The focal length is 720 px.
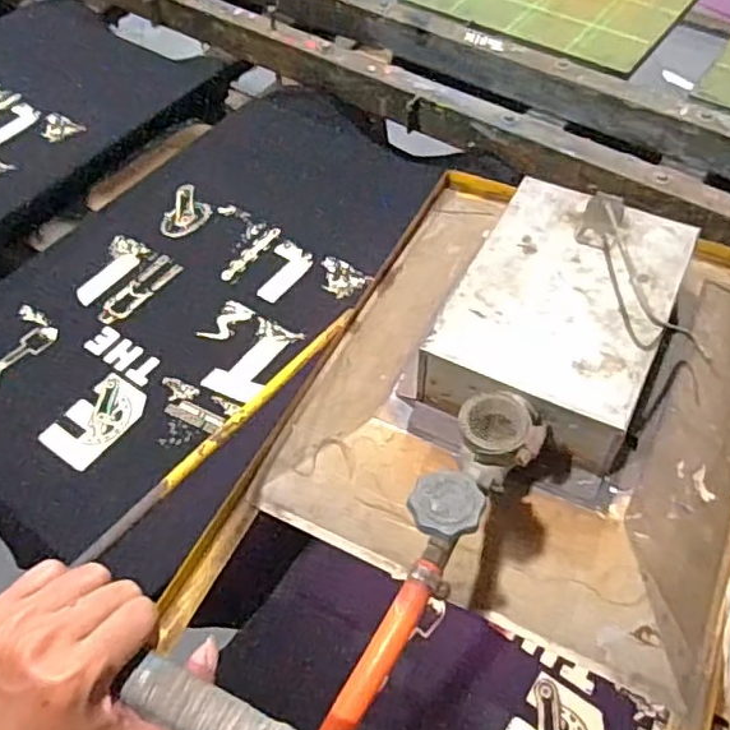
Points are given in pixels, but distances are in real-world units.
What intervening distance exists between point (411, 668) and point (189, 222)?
569mm

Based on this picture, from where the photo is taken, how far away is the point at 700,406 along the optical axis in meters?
0.57

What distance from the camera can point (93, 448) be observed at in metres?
0.68

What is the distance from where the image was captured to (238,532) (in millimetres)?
574

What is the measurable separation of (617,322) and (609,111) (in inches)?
21.11

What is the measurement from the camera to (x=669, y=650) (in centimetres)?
48.4

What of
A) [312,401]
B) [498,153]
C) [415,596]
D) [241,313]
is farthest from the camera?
[498,153]

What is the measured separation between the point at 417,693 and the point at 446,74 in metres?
0.86

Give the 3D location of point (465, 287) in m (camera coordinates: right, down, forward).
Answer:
(0.076, -0.057, 0.535)

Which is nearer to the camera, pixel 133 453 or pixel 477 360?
pixel 477 360

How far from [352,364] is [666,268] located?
0.876 ft

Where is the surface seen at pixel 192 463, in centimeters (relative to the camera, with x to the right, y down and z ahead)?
(-12.0, 6.9, 50.5)

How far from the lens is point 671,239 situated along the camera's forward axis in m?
0.55

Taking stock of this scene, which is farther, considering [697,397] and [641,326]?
[697,397]

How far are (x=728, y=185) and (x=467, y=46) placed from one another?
408 mm

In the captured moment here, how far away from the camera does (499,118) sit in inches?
35.29

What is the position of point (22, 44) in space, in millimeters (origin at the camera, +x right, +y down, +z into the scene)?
(-560, -526, 1182)

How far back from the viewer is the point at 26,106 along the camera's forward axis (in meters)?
1.00

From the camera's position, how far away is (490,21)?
43.73 inches

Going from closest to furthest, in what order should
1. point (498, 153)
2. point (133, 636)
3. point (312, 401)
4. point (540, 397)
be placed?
point (133, 636), point (540, 397), point (312, 401), point (498, 153)

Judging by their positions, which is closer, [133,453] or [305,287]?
[133,453]

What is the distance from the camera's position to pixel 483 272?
541mm

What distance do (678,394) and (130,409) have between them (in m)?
0.50
